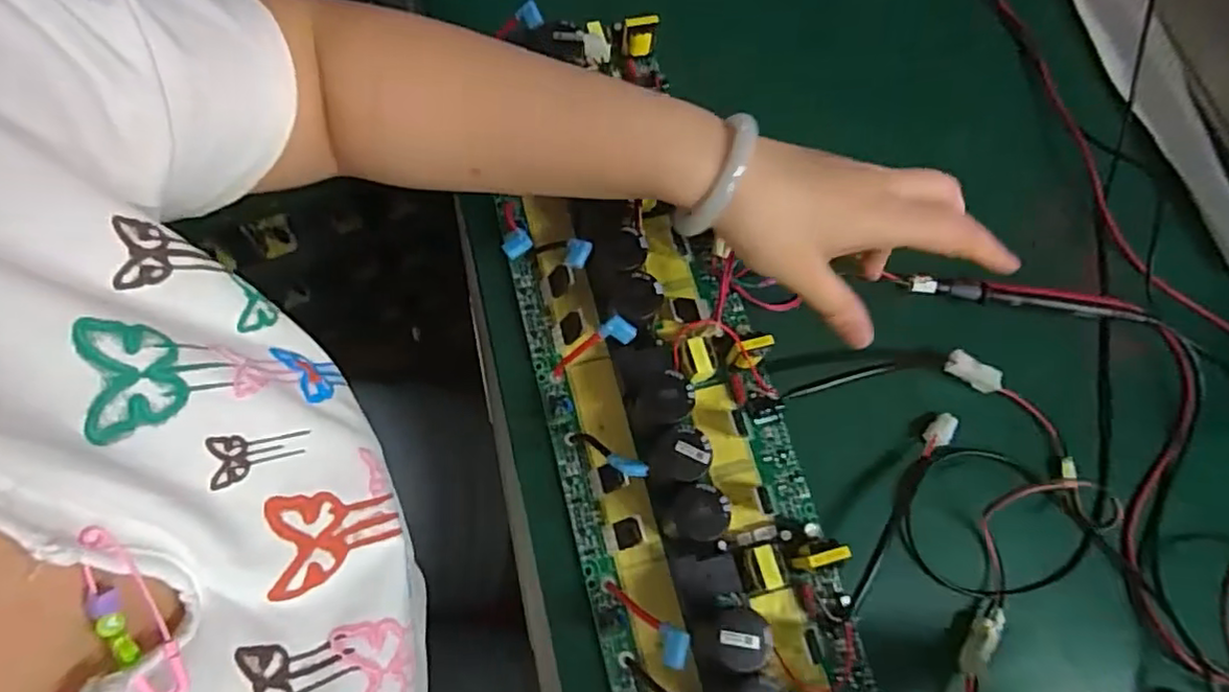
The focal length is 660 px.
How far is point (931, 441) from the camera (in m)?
0.385
